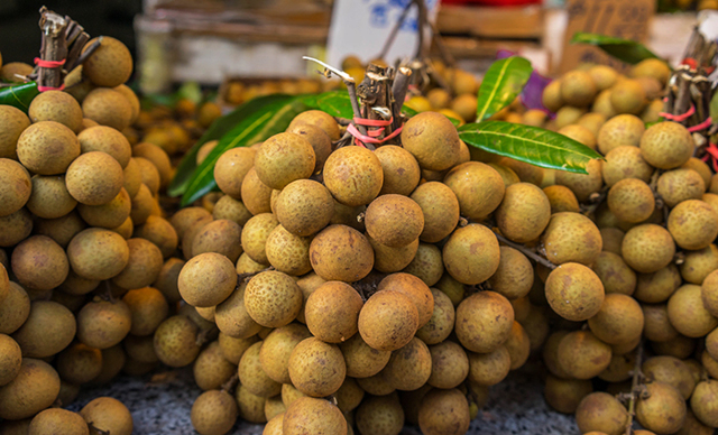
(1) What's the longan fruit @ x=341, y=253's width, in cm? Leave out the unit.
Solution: 2.6
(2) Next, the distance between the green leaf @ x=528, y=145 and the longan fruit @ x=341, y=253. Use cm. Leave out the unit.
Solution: 11.6
